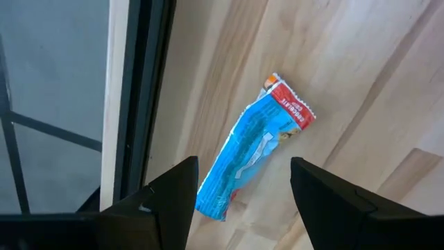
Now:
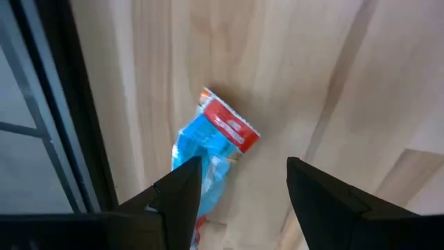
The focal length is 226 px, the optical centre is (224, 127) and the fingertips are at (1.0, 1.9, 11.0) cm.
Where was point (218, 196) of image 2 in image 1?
[255, 173]
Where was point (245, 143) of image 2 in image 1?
[304, 121]
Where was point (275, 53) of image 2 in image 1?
[337, 56]
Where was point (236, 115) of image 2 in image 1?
[298, 99]
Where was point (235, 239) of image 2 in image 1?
[250, 221]
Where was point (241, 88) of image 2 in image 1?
[302, 79]
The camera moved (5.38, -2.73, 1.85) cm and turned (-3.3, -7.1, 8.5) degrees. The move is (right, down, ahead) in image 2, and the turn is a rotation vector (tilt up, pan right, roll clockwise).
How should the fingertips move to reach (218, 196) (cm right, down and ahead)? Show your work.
Match in image 1: (255, 173)
Lens distortion: small
With the camera's turn undone = (255, 173) rotated by (3.3, 7.1, -8.5) degrees = (289, 153)
Parallax in x = 289 − 218 = 71 px
Pixels from centre = 289 − 224 = 65 px
Depth = (focal length × move right − pixels from centre × move ahead) / parallax = (226 × 5.38 − 65 × 1.85) / 71 = (1215.88 − 120.25) / 71 = 1095.63 / 71 = 15.4 cm
Right of the camera = (x − centre x) × depth / focal length = (218 − 224) × 15.4 / 226 = -0.4 cm
Down from the camera = (y − centre y) × depth / focal length = (196 − 127) × 15.4 / 226 = 4.7 cm
From the fingertips = (right, down, depth) − fingertips = (-0.4, 4.7, 15.4) − (1.0, 1.9, 11.0) = (-1.4, 2.8, 4.4) cm
Between the fingers? no
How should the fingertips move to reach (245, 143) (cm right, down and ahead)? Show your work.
Match in image 1: (304, 121)
Lens distortion: small
With the camera's turn undone = (304, 121) rotated by (3.3, 7.1, -8.5) degrees = (335, 93)
Parallax in x = 335 − 245 = 90 px
Pixels from centre = 335 − 224 = 111 px
Depth = (focal length × move right − pixels from centre × move ahead) / parallax = (226 × 5.38 − 111 × 1.85) / 90 = (1215.88 − 205.35) / 90 = 1010.53 / 90 = 11.2 cm
Right of the camera = (x − centre x) × depth / focal length = (245 − 224) × 11.2 / 226 = 1.0 cm
Down from the camera = (y − centre y) × depth / focal length = (143 − 127) × 11.2 / 226 = 0.8 cm
From the fingertips = (right, down, depth) − fingertips = (1.0, 0.8, 11.2) − (1.0, 1.9, 11.0) = (0.0, -1.1, 0.2) cm
Between the fingers? maybe
